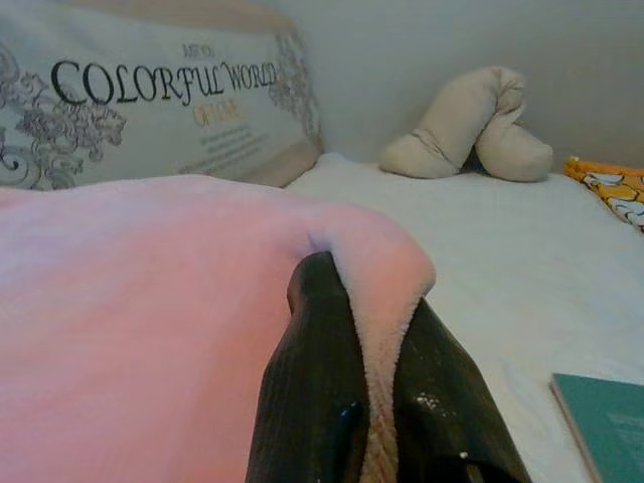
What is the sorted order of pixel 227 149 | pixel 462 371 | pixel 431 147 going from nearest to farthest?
1. pixel 462 371
2. pixel 227 149
3. pixel 431 147

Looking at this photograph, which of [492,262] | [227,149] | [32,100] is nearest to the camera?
[32,100]

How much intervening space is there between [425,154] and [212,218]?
1.11 meters

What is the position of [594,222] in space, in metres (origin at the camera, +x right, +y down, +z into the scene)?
(0.577, -0.033, 0.855)

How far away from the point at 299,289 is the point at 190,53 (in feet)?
2.89

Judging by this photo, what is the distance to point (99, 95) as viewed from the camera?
0.62 metres

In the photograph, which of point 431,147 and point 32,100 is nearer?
point 32,100

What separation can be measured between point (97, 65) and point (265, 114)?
49.5cm

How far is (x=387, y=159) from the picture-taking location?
1.23 m

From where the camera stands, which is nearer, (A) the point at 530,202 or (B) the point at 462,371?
(B) the point at 462,371

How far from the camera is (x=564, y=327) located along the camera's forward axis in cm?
52.2

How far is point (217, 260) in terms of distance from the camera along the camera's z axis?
12.6 cm

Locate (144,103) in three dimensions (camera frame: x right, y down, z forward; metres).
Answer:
(-0.301, -0.232, 0.699)

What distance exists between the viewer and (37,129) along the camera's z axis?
53.2 centimetres

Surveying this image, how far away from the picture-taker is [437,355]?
61 mm

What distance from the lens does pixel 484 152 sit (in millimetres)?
1175

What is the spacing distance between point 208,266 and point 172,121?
713 millimetres

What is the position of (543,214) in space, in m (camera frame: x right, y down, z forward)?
(0.492, -0.052, 0.893)

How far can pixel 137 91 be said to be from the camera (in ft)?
2.25

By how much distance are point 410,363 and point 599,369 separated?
1.654 feet

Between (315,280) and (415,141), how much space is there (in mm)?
1206

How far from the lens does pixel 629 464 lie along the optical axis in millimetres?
342

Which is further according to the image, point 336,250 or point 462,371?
point 336,250
